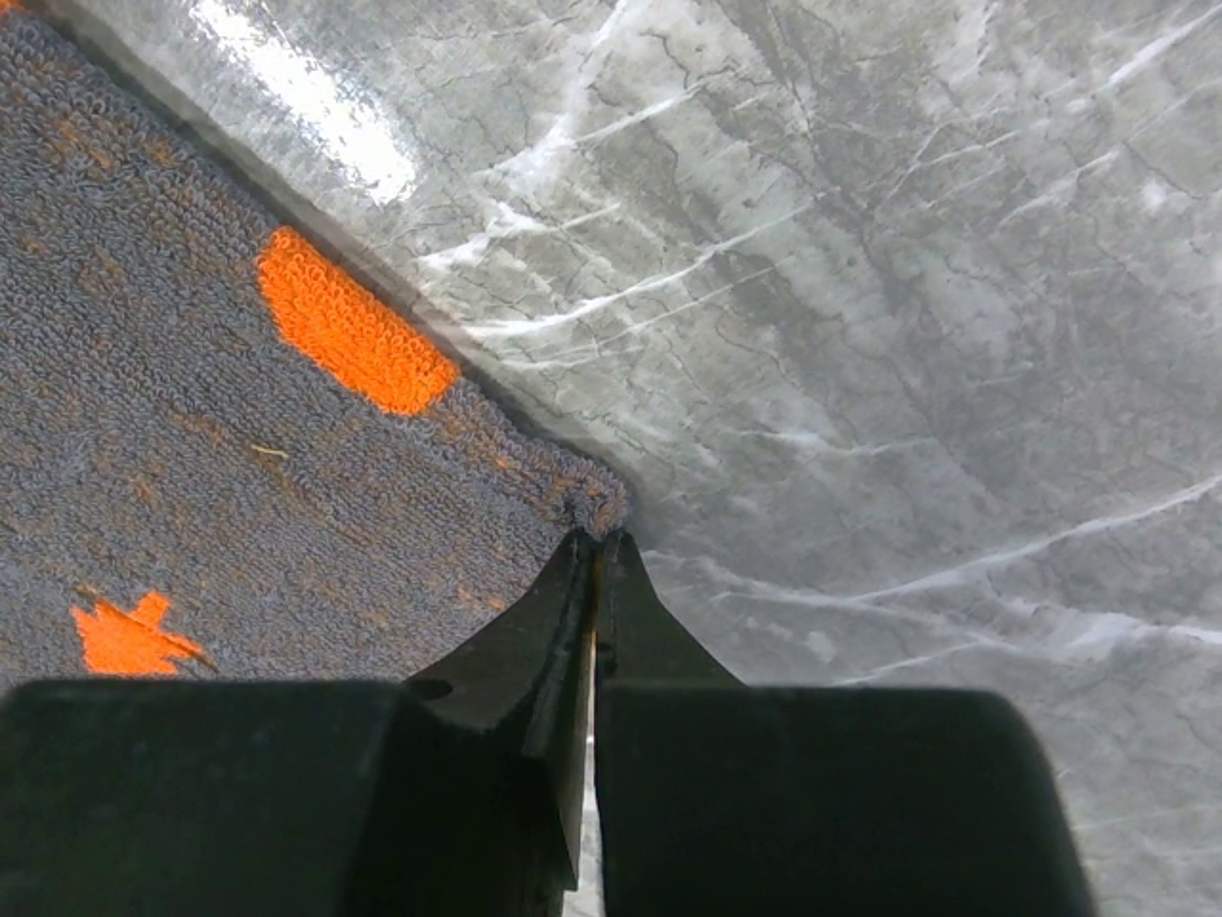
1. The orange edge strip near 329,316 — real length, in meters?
Approximately 0.037 meters
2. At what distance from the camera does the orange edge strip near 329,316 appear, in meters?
Approximately 0.129 meters
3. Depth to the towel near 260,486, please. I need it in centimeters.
Approximately 14.5 centimeters
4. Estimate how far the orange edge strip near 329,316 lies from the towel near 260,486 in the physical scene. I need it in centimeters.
Approximately 3.9 centimeters
